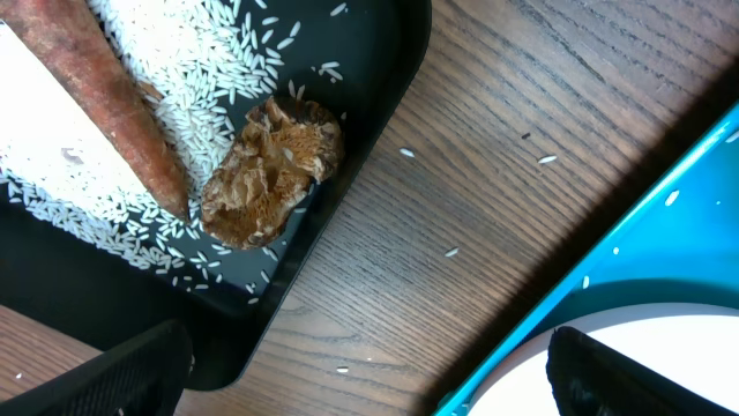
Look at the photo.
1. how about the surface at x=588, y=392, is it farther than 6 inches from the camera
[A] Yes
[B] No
B
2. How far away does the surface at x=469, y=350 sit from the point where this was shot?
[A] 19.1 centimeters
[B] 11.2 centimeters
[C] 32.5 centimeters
A
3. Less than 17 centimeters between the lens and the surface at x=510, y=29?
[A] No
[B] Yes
B
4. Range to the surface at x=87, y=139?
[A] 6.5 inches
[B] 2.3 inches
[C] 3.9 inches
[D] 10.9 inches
A
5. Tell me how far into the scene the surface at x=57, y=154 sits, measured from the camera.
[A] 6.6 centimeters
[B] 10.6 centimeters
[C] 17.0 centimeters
C
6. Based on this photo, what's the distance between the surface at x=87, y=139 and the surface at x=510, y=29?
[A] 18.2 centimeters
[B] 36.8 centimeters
A
